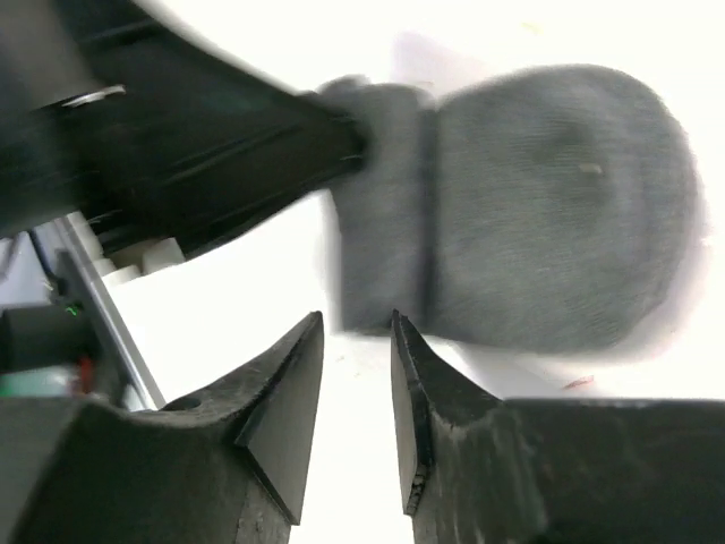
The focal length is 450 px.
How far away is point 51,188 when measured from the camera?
10.8 centimetres

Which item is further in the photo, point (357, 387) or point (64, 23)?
point (357, 387)

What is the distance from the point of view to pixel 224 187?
133 mm

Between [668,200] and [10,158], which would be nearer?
[10,158]

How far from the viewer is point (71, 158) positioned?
107mm

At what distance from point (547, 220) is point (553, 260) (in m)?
0.01

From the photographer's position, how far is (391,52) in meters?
0.19

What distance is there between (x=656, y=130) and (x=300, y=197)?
0.361 feet

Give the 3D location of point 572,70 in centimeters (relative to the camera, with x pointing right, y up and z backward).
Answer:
(6.3, 6.3, -13.9)

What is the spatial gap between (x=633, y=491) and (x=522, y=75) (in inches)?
5.83

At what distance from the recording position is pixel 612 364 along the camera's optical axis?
13.6 centimetres

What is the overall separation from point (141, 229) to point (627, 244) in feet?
0.45

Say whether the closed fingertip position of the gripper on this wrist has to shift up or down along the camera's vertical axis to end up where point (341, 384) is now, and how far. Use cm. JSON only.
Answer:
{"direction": "down", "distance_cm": 3.7}

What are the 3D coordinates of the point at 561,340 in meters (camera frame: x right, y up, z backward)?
(0.061, -0.023, -0.143)

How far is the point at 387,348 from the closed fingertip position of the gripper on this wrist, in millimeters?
49

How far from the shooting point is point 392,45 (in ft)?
0.61

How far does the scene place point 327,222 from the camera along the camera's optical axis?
216 millimetres

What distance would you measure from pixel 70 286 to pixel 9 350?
94 millimetres

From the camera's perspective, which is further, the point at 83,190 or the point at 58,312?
the point at 58,312

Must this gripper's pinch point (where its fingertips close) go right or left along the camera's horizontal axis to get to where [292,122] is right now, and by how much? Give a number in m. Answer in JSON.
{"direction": "left", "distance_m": 0.021}

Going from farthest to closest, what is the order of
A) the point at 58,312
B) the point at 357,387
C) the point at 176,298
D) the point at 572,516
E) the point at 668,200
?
the point at 58,312 > the point at 176,298 > the point at 357,387 > the point at 668,200 > the point at 572,516

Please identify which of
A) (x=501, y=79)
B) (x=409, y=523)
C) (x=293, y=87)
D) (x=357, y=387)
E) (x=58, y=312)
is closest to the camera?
(x=409, y=523)

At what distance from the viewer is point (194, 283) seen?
0.30 meters

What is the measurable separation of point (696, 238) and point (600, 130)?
4.0cm

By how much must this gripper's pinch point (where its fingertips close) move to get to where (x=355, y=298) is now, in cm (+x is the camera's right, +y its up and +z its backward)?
(-0.1, 0.7, -2.6)

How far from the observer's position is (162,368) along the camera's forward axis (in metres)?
0.34

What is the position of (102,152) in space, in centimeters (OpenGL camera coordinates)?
(-6.8, 2.9, -11.1)
